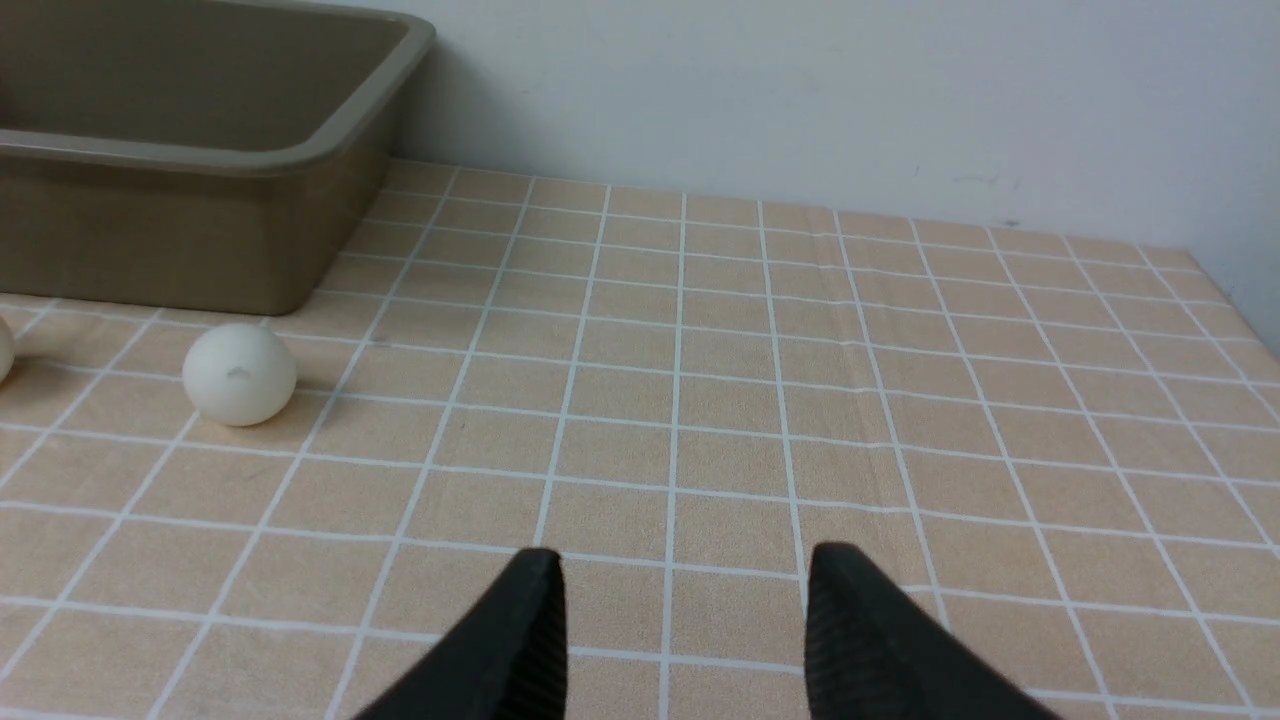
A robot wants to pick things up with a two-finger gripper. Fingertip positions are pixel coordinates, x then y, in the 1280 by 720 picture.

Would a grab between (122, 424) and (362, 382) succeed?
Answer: Yes

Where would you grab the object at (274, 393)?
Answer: [[134, 413], [354, 391]]

